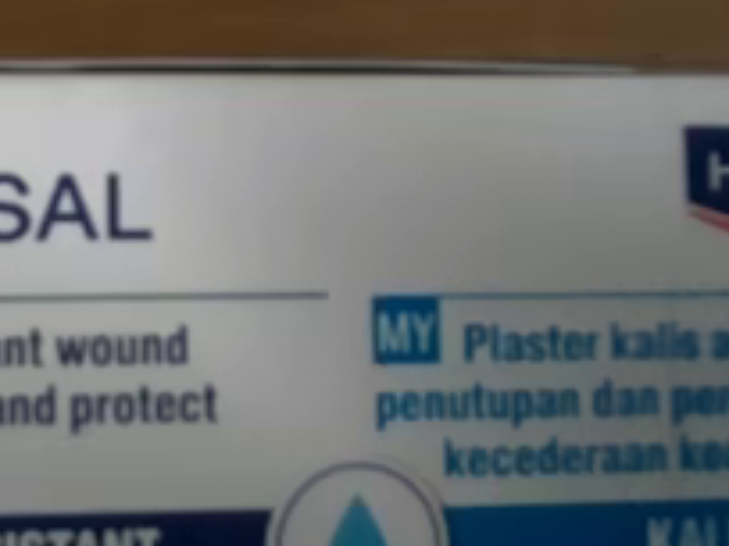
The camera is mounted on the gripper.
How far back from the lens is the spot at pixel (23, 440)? From where the picture was taken, the spot at pixel (23, 440) is about 0.056 meters away.
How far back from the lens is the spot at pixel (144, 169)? From where the picture was taken, the spot at pixel (144, 169) is about 0.058 meters away.
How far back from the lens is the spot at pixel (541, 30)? From where the picture was taken, the spot at pixel (541, 30) is about 0.366 meters away.
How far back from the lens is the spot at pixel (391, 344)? From where the picture was taken, the spot at pixel (391, 344) is about 0.060 meters away.
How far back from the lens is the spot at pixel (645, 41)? From where the picture was taken, the spot at pixel (645, 41) is about 0.378 meters away.
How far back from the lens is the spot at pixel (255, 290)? From where the picture was taken, the spot at pixel (255, 290) is about 0.059 meters away.
